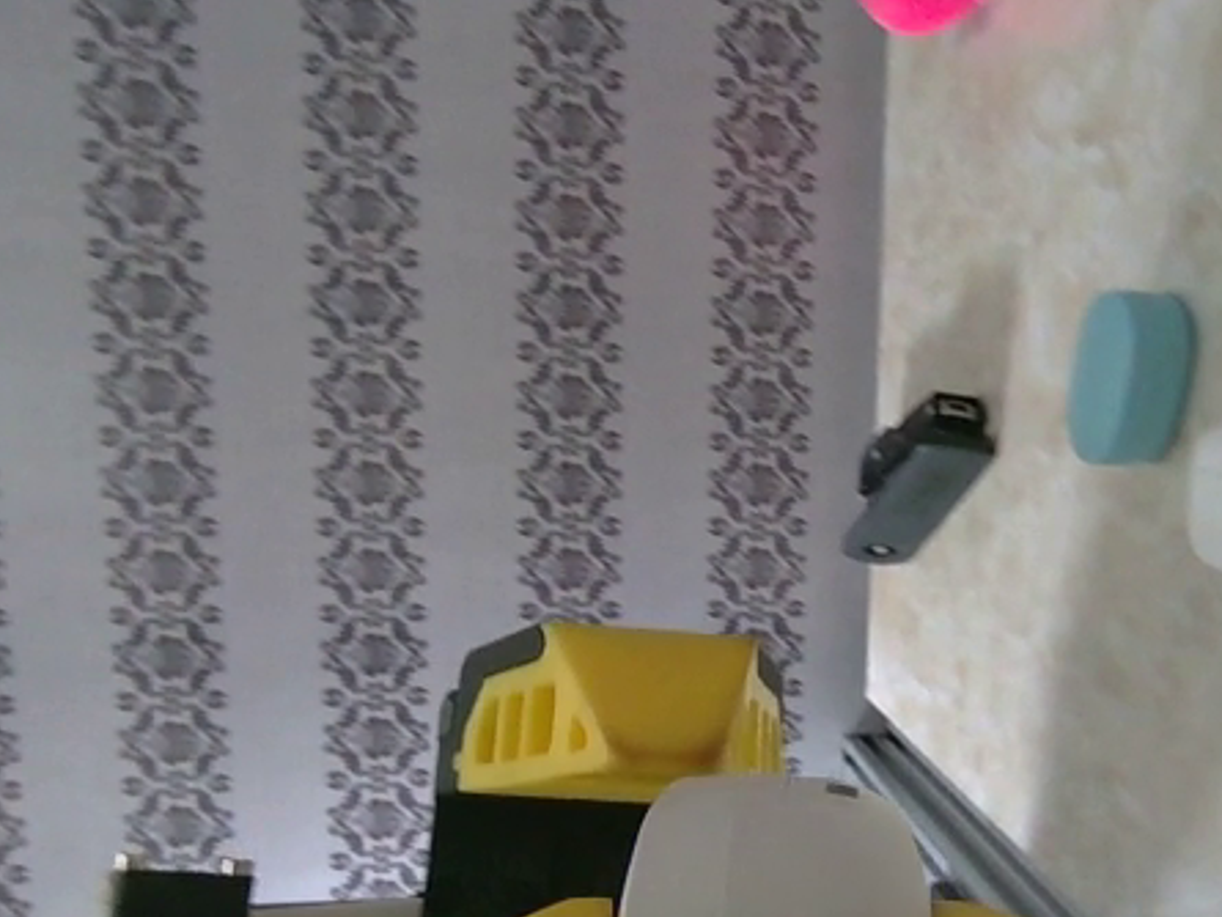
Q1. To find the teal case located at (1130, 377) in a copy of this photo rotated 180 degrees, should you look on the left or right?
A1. left

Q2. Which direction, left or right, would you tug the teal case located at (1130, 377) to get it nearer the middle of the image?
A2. left

